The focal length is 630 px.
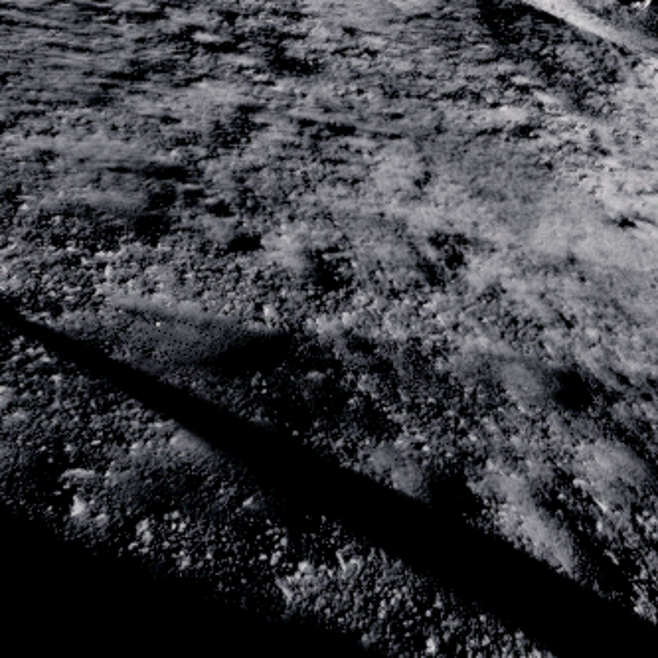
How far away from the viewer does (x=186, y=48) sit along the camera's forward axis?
1503cm

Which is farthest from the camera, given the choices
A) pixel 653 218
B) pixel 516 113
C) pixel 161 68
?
pixel 516 113

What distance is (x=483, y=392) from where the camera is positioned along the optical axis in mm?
6560

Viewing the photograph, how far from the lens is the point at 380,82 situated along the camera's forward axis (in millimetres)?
19248

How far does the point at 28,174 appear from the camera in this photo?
6743mm

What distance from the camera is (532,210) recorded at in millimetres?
14476

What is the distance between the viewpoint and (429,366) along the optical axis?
6.69 metres

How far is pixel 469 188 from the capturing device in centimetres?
1426

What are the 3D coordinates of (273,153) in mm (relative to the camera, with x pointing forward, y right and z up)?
(11134, -1027, 3052)

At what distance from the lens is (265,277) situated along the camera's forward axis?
698 cm

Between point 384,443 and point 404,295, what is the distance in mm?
3660

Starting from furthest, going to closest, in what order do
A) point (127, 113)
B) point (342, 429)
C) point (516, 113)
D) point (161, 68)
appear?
point (516, 113), point (161, 68), point (127, 113), point (342, 429)

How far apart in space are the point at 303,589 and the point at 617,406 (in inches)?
229

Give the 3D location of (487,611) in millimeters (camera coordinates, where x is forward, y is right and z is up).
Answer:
(3518, 811, -1509)

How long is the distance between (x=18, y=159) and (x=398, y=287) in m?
4.90

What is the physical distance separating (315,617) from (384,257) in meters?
6.58

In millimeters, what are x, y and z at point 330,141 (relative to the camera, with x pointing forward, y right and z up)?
(13180, -54, 3789)

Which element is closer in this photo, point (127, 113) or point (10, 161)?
point (10, 161)

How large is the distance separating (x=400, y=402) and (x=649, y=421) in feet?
12.0

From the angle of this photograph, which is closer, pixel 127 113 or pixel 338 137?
pixel 127 113

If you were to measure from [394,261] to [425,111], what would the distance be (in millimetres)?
10745

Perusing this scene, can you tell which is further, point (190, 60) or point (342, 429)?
point (190, 60)

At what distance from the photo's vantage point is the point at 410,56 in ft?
74.3
